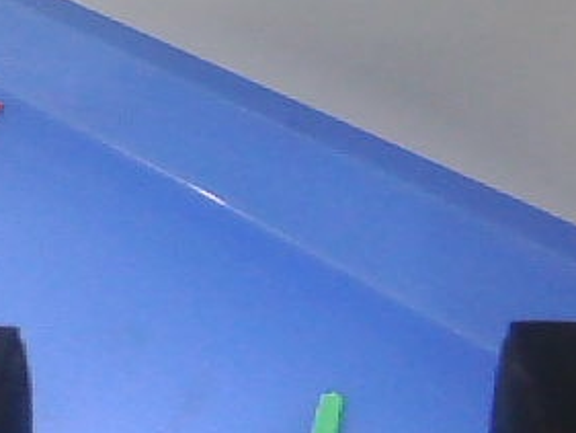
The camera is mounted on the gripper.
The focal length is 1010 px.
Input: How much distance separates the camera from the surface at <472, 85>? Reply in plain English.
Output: Around 34.5cm.
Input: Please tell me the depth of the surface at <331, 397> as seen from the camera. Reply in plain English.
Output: About 23.7cm from the camera.
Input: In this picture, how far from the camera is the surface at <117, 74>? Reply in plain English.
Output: Around 30.1cm.
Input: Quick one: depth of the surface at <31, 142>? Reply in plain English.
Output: Estimated at 30.9cm.
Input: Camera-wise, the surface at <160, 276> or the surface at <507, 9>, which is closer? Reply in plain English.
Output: The surface at <160, 276> is closer.
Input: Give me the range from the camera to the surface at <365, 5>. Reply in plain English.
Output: 38.6cm, roughly.
